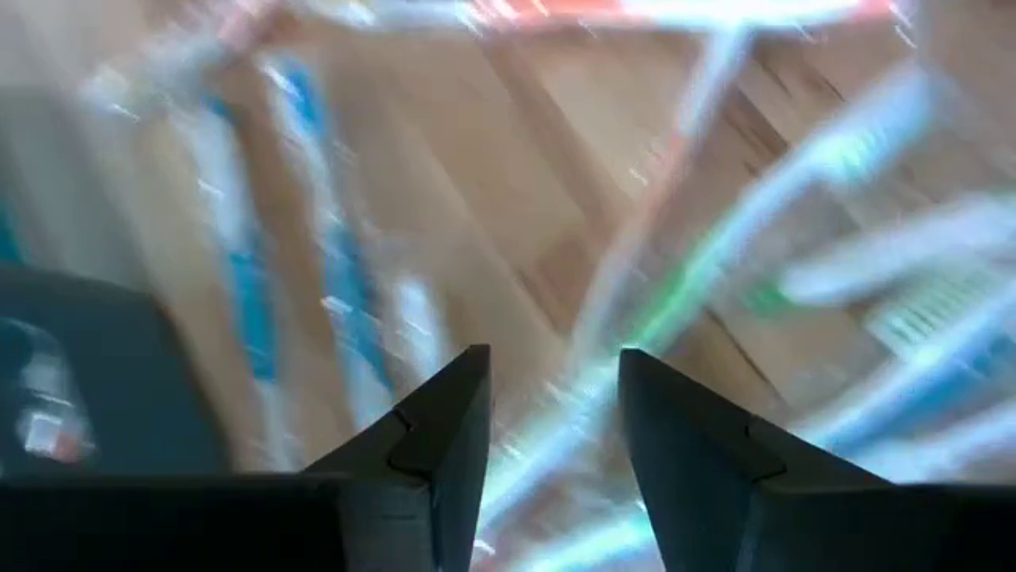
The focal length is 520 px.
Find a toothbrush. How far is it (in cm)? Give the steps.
Position in the image: (210, 134)
Opposite edges: (229, 291), (269, 281)
Span in the image = sqrt((269 - 229)**2 + (291 - 281)**2) = 41 px
Physical span ~ 1.7 cm
Distance from the camera = focal length * physical span / span in the image = 520 * 1.7 / 41 = 21.6 cm
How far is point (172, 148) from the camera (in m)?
0.223
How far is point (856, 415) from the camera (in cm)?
12.3
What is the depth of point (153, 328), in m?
0.206
